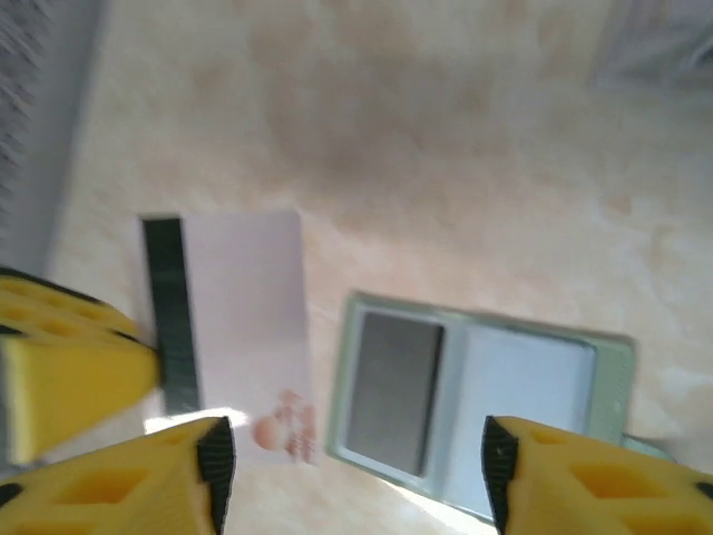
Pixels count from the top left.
Operator: Which is nearer to us in this shot, point (203, 507) or the credit card @ (240, 324)?
Robot: Point (203, 507)
Operator: If I'm looking through this camera, how far away is point (482, 280)? Answer in metres.
Robot: ~0.240 metres
Operator: please estimate depth for point (45, 135)
Answer in metres.
Robot: ~0.541 metres
Operator: camera-to-point (440, 317) minus camera-to-point (626, 461)? Answer in metres.
Robot: ~0.178 metres
Operator: What's farther from the viewpoint: point (423, 196) or point (668, 178)?
Robot: Point (423, 196)
